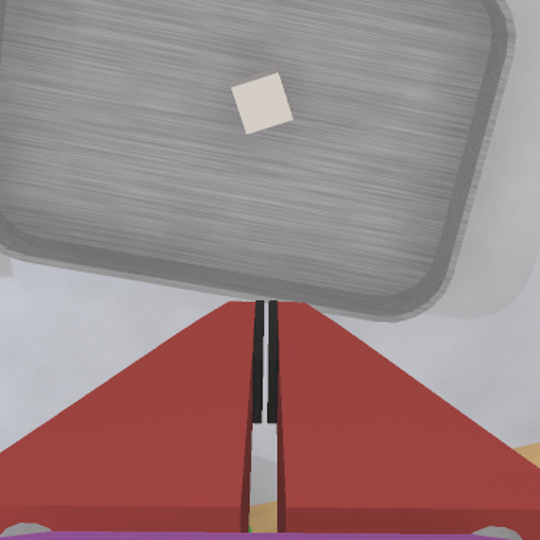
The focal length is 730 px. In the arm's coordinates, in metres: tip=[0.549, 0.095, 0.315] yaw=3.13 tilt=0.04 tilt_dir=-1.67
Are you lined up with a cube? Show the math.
Cube: pixel (262, 100)
Going straight down, the gripper lands at: (268, 90)
Gap right in the picture: about -0.003 m
Gap up in the picture: about -0.006 m
Picture right, in the arm's axes = (cos(yaw), sin(yaw)) = (cos(3.13), sin(3.13)) = (-1.000, 0.012)
Picture up, in the arm's axes = (-sin(yaw), cos(yaw)) = (-0.012, -1.000)
Move = gap right * picture right + gap up * picture up = -0.003 * (-1.000, 0.012) + (-0.006) * (-0.012, -1.000) = (0.003, 0.006) m
New position = tip + move = (0.549, 0.095) + (0.003, 0.006) = (0.552, 0.101) m
Length of the move = sqrt(0.003^2 + 0.006^2) = 0.007 m
Lined up (within 0.02 m)? 0.007 < 0.02, so yes
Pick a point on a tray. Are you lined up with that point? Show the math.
Tray: pixel (159, 127)
Going straight down, the gripper lands at: (268, 90)
Gap right in the picture: about -0.064 m
Gap up in the picture: about -0.028 m
Picture right, in the arm's axes = (cos(yaw), sin(yaw)) = (cos(3.13), sin(3.13)) = (-1.000, 0.012)
Picture up, in the arm's axes = (-sin(yaw), cos(yaw)) = (-0.012, -1.000)
Move = gap right * picture right + gap up * picture up = -0.064 * (-1.000, 0.012) + (-0.028) * (-0.012, -1.000) = (0.064, 0.027) m
New position = tip + move = (0.549, 0.095) + (0.064, 0.027) = (0.613, 0.122) m
Length of the move = sqrt(0.064^2 + 0.027^2) = 0.069 m
Lined up (within 0.02 m)? 0.069 >= 0.02, so no
